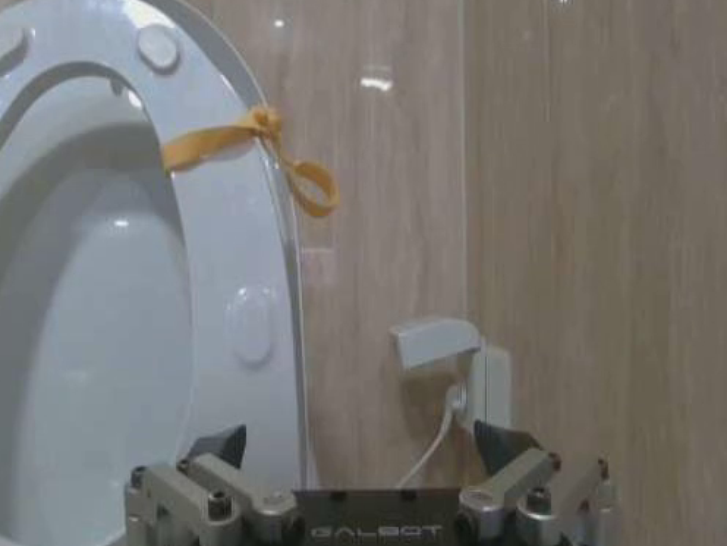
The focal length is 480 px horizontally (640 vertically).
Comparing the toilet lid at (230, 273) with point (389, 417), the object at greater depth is point (389, 417).
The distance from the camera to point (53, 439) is 42.2 cm.
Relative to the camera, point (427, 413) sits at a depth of 71.5 cm.
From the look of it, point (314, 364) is 67.6 cm from the camera.
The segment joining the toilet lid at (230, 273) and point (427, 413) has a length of 42.4 cm.
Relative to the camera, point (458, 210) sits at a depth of 75.3 cm.
